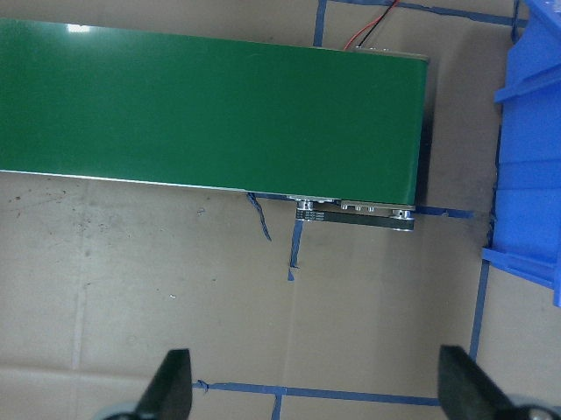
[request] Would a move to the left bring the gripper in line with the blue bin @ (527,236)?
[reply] nope
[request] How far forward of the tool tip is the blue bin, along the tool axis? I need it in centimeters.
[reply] roughly 27.2 cm
